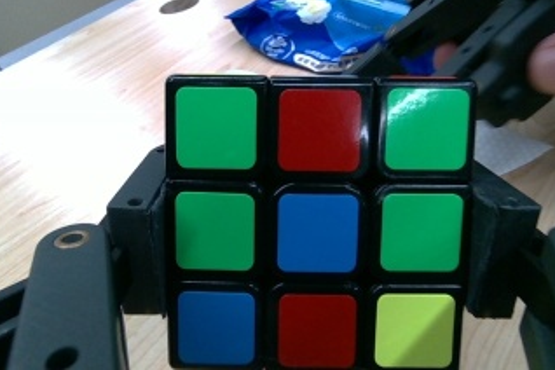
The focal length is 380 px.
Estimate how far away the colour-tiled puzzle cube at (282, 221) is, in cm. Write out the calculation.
Actual size ≈ 6.2 cm
Opposite edges: (166, 220), (468, 224)
Size in the image = sqrt((468 - 166)^2 + (224 - 220)^2) = 302 px
Distance = focal length * actual size / size in the image = 380 * 6.2 / 302 = 7.8 cm
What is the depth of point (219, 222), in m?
0.078
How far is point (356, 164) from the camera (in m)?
0.077
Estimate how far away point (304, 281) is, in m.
0.078
